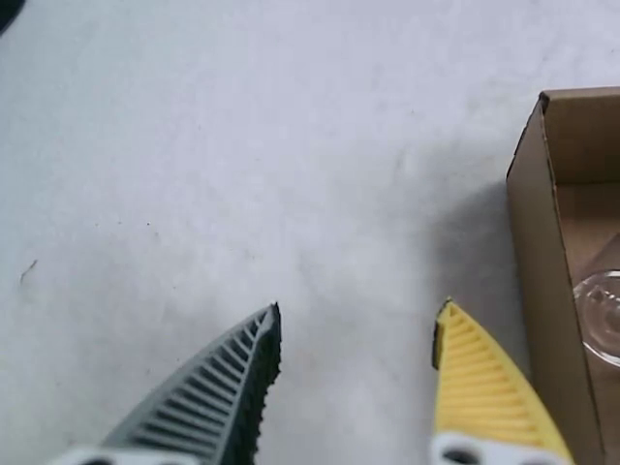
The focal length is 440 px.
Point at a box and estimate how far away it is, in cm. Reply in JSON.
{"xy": [563, 181], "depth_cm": 19.3}
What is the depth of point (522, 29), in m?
0.244
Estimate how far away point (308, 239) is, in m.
0.201
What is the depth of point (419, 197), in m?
0.203
